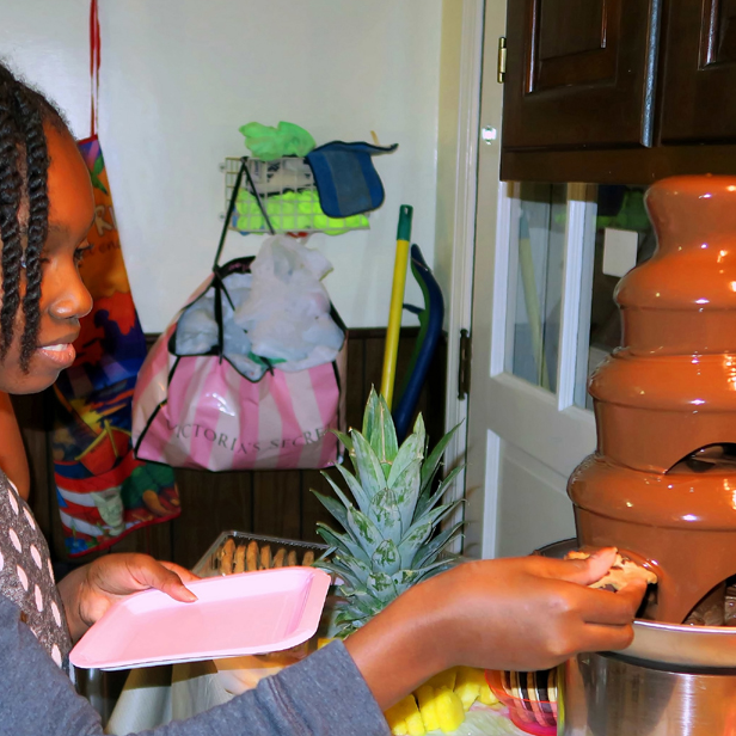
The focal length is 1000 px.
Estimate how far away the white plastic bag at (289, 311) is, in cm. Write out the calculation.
Edges: (285, 234), (285, 371)
Real size ~ 30.9 cm
Size in the image = 371 - 234 = 137 px
Distance = focal length * real size / size in the image = 1000 * 30.9 / 137 = 225.5 cm
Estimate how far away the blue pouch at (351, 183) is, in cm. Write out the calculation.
Edges: (309, 152), (393, 152)
Real size ~ 19.7 cm
Size in the image = 393 - 309 = 84 px
Distance = focal length * real size / size in the image = 1000 * 19.7 / 84 = 234.5 cm
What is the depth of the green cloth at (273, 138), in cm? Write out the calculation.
Edges: (244, 141), (314, 139)
Real size ~ 16.2 cm
Size in the image = sqrt((314 - 244)**2 + (141 - 139)**2) = 70 px
Distance = focal length * real size / size in the image = 1000 * 16.2 / 70 = 231.4 cm
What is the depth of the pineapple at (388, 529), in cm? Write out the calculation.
Edges: (371, 391), (371, 618)
Real size ~ 27.6 cm
Size in the image = 618 - 391 = 227 px
Distance = focal length * real size / size in the image = 1000 * 27.6 / 227 = 121.6 cm
